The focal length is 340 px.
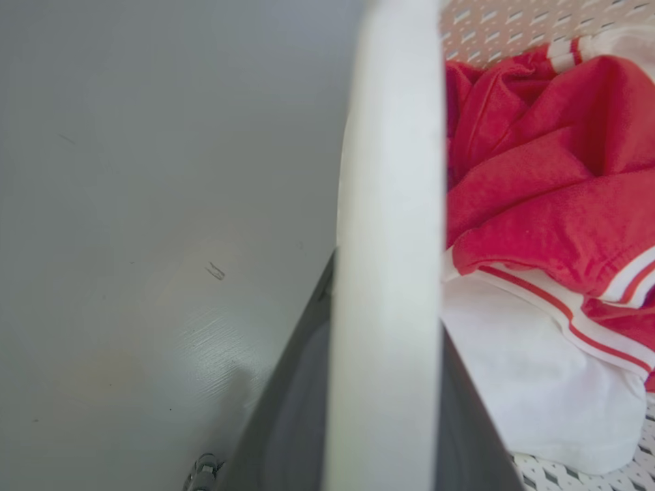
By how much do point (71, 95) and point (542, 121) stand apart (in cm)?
39.7

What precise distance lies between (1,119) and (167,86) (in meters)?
0.16

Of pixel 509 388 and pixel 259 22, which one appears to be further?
pixel 259 22

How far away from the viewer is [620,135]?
0.408 feet

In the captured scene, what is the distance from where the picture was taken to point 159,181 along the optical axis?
33.5 cm

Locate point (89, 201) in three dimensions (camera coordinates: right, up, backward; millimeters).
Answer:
(-230, 43, -335)

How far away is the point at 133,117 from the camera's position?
0.33 m

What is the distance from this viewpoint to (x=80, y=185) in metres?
0.33

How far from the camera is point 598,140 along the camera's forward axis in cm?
13.4

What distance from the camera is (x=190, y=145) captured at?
1.085ft

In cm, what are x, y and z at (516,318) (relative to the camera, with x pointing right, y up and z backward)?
(9.4, -3.7, -15.9)

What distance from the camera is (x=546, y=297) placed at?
15.1 cm

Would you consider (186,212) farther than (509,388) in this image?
Yes

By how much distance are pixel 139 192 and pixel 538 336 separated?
1.155 ft

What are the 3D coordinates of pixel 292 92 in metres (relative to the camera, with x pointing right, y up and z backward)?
(-0.034, 0.150, -0.324)

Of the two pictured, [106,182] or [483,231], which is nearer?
[483,231]

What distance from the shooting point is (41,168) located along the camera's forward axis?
0.33m

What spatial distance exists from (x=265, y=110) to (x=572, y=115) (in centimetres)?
26.5

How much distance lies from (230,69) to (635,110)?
319mm

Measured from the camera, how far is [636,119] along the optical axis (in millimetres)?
123

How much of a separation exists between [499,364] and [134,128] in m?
0.36
